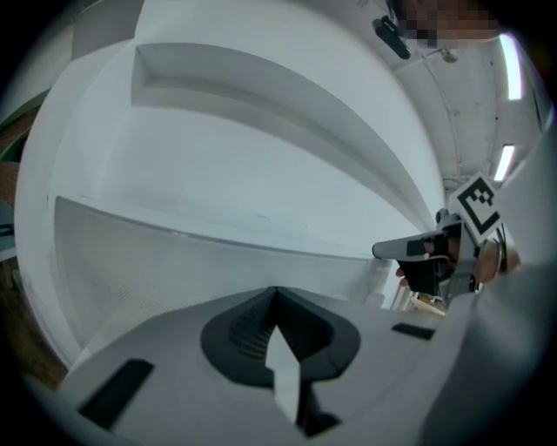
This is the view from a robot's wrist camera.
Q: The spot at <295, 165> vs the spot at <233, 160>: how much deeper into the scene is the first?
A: 82mm.
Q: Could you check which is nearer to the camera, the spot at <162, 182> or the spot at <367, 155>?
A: The spot at <162, 182>.
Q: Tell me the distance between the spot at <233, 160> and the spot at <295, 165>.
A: 217mm.
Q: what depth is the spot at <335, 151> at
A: 525mm.
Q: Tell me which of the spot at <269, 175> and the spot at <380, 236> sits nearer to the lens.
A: The spot at <269, 175>.
